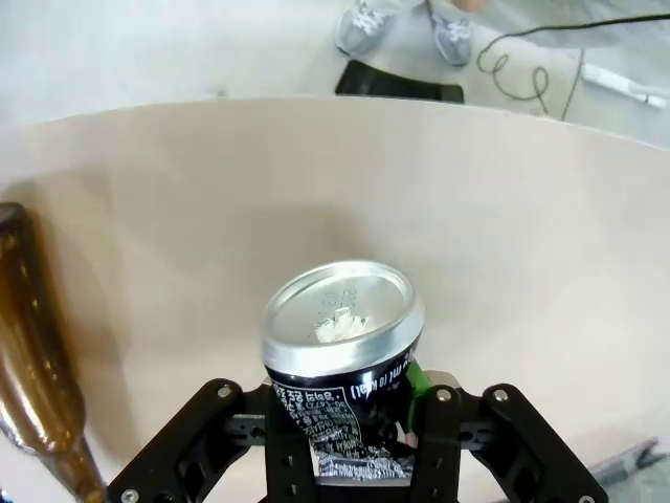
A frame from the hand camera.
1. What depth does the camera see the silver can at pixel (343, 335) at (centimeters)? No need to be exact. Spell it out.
ten centimetres
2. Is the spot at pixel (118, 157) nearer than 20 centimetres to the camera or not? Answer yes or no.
yes
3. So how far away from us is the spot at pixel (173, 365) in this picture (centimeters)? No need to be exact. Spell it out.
fourteen centimetres
